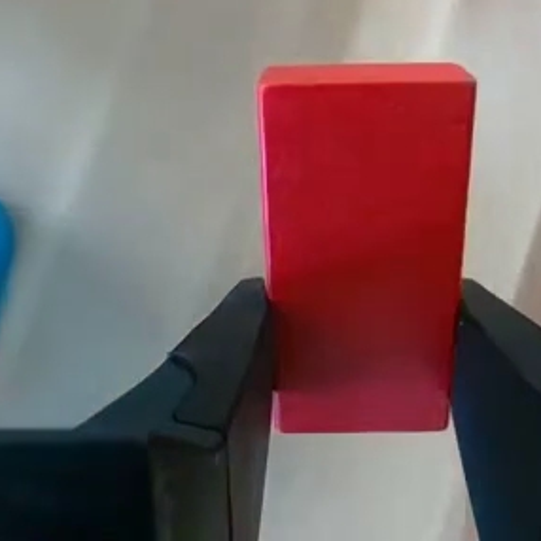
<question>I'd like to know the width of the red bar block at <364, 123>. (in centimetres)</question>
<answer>Best guess: 2.8 centimetres.</answer>
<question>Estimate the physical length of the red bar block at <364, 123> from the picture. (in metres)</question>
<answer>Best guess, 0.057 metres.</answer>
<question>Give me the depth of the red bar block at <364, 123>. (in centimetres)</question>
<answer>I'd say 8.1 centimetres.</answer>
